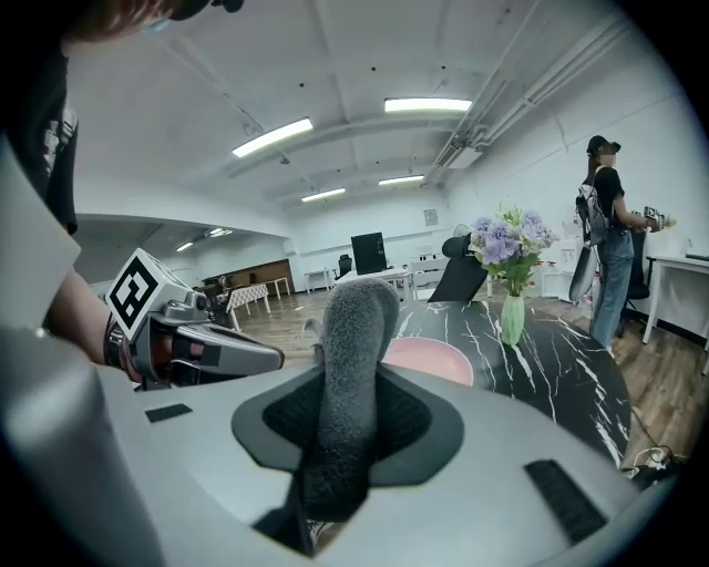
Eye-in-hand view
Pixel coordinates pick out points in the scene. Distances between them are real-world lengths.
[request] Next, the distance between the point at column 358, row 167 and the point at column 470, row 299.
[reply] 4663mm
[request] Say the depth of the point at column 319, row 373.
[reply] 82mm
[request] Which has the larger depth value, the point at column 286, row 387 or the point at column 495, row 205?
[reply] The point at column 495, row 205
